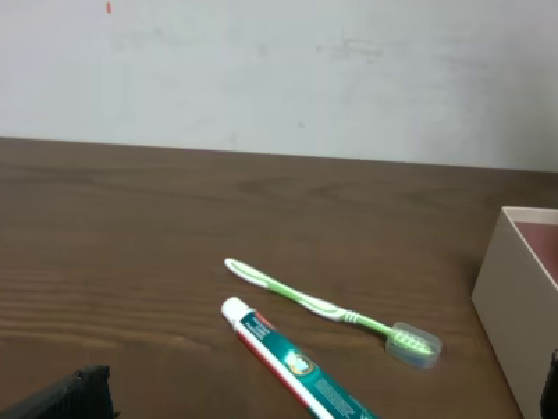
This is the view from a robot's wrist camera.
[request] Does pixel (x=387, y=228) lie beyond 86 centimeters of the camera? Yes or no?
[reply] No
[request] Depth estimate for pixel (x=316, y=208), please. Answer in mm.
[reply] About 500 millimeters
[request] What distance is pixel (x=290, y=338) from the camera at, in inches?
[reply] About 13.0 inches
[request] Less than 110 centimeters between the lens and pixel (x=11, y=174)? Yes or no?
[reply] Yes
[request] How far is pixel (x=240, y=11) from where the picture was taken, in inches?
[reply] About 20.8 inches
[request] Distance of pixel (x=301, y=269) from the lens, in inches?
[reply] About 15.9 inches
